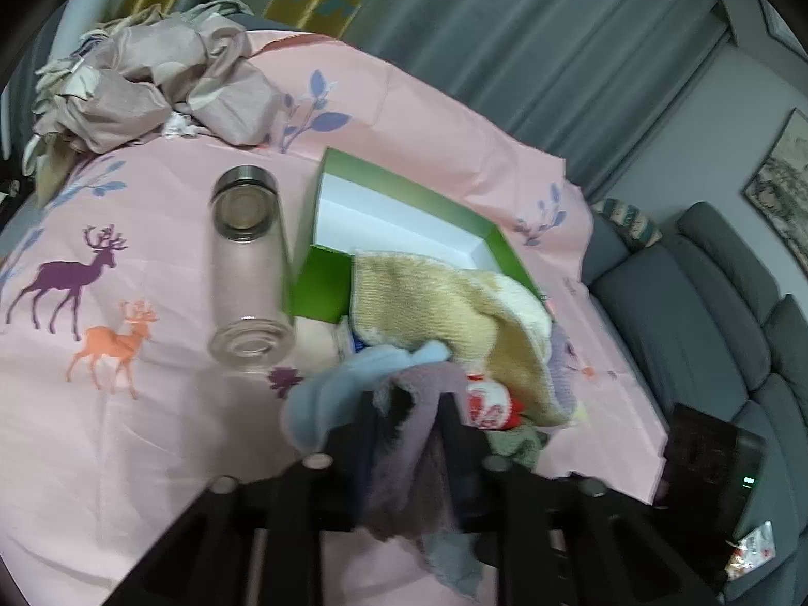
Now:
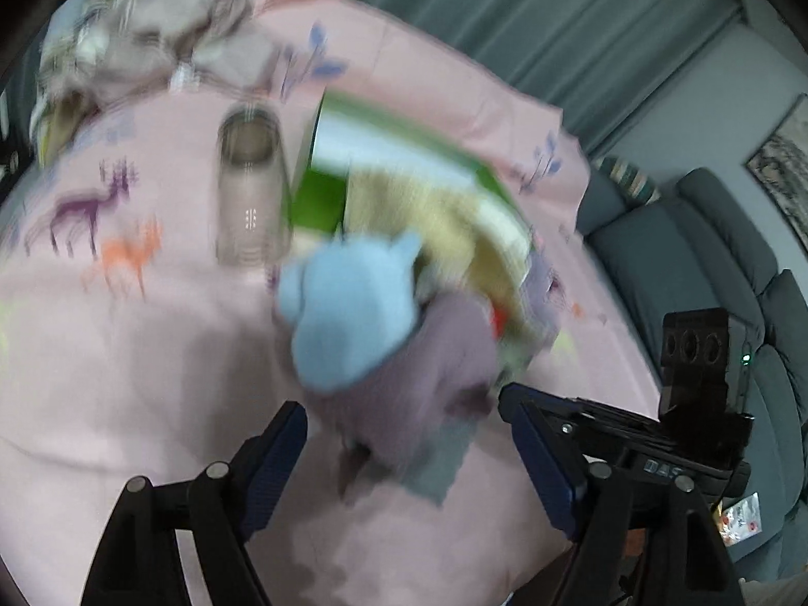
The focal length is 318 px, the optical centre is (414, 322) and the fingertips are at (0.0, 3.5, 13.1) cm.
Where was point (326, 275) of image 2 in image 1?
[341, 393]
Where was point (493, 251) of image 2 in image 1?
[513, 338]
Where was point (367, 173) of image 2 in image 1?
[377, 255]
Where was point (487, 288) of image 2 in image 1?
[506, 377]
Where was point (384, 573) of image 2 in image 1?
out of view
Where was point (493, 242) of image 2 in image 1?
[515, 332]
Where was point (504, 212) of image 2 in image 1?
[523, 293]
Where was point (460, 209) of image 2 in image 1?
[478, 294]
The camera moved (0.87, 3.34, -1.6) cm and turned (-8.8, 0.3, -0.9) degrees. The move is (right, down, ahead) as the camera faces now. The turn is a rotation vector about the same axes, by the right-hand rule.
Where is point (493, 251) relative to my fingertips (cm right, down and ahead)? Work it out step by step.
In image 1: (513, 338)
Lens distortion: too large to triangulate
Estimated depth ≈ 21.9 cm
Right of the camera ≈ 5.7 cm
Down from the camera ≈ -5.1 cm
Offset = (right, down, depth) − fingertips = (5.7, -5.1, 21.9) − (0.0, 3.5, 13.1) = (5.7, -8.6, 8.8) cm
Would the fingertips close on that exact spot? no
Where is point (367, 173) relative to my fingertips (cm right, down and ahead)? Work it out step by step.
In image 1: (377, 255)
Lens distortion: too large to triangulate
Estimated depth ≈ 19.5 cm
Right of the camera ≈ -3.2 cm
Down from the camera ≈ -10.0 cm
Offset = (right, down, depth) − fingertips = (-3.2, -10.0, 19.5) − (0.0, 3.5, 13.1) = (-3.2, -13.5, 6.4) cm
Would the fingertips close on that exact spot? no
